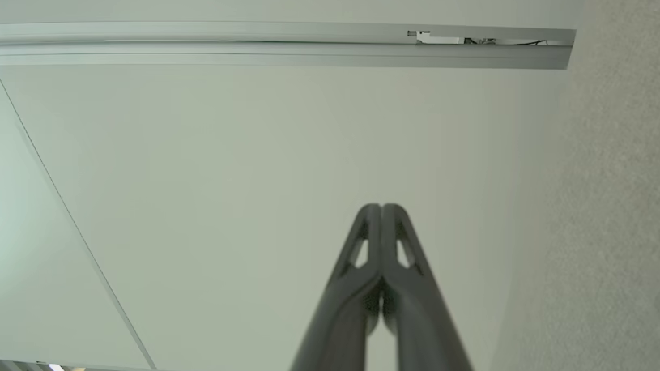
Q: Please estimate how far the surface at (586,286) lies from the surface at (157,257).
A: 979 mm.
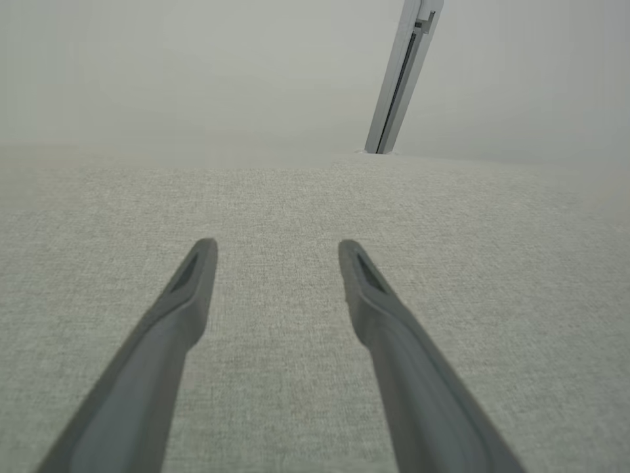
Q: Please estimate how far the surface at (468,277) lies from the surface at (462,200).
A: 106 mm.
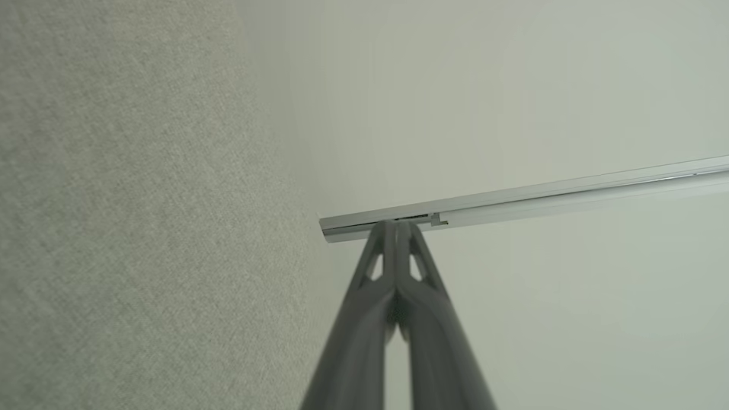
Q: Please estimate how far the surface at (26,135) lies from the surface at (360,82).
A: 548 mm.
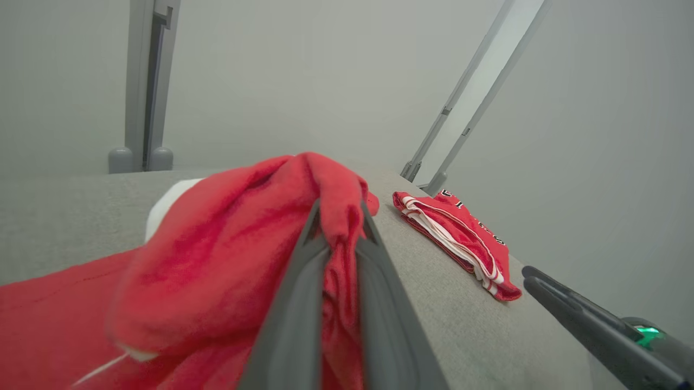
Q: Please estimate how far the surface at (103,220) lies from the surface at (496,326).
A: 396 mm.
